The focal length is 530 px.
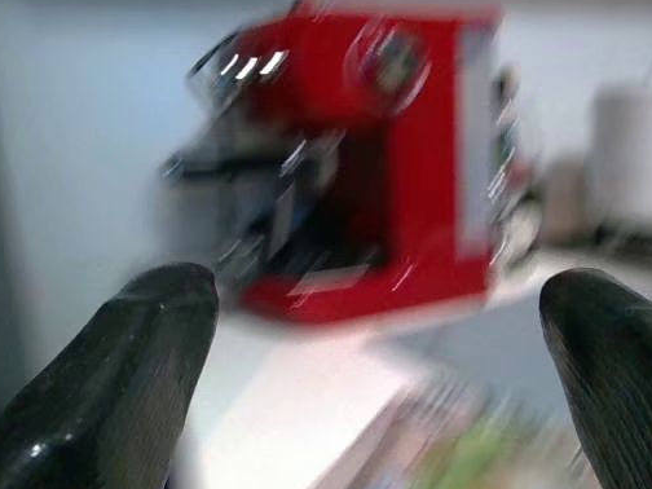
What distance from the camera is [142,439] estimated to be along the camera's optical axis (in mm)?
71

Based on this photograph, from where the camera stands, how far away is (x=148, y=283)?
8.6 centimetres

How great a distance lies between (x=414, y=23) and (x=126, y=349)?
0.440 m

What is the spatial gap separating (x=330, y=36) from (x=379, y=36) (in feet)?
0.141

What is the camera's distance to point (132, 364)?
0.068 m

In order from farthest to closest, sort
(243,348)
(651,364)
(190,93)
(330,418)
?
(190,93)
(243,348)
(330,418)
(651,364)

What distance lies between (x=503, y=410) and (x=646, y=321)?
0.240 meters

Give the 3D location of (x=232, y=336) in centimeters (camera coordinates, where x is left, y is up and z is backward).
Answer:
(8.0, -7.8, -44.9)

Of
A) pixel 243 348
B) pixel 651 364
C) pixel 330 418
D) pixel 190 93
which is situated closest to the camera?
pixel 651 364

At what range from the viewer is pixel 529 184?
65.3 cm

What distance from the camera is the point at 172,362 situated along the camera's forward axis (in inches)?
3.14

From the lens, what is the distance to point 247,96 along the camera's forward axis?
48.7 cm

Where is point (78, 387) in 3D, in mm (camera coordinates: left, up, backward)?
(29, -17, -63)

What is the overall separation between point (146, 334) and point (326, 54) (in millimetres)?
395

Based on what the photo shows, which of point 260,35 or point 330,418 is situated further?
point 260,35

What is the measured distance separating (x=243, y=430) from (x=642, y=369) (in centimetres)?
26.3

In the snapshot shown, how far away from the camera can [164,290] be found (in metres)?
0.083

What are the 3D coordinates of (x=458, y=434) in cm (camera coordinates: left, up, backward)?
(-6.8, -9.8, -27.3)

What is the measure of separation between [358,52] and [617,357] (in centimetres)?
40.2

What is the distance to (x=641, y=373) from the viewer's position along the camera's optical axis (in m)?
0.069

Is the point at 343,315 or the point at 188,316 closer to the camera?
the point at 188,316

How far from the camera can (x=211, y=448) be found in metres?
0.285
